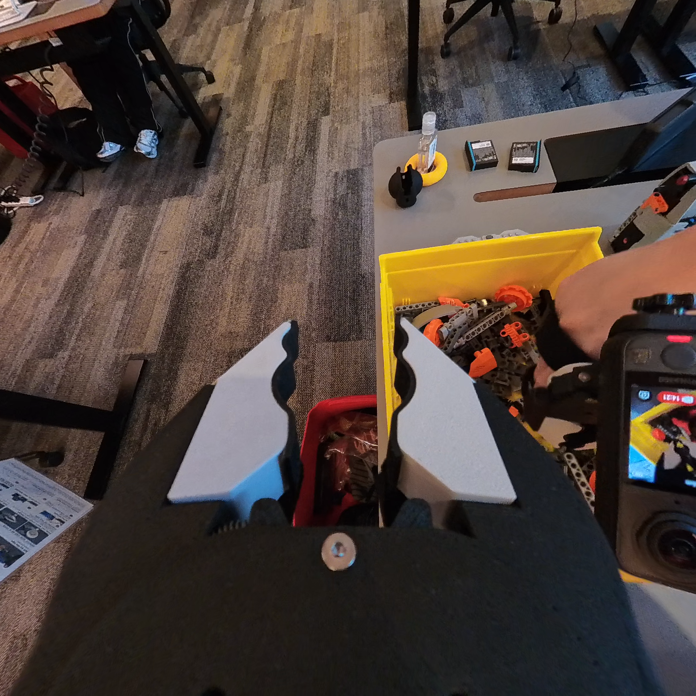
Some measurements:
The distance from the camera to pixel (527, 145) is 0.452 m.
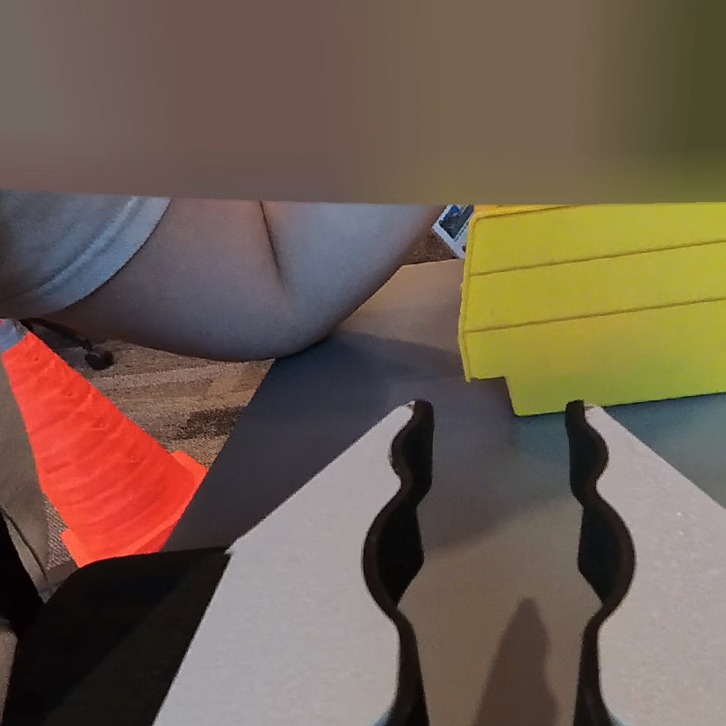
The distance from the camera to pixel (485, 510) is 0.275 m.
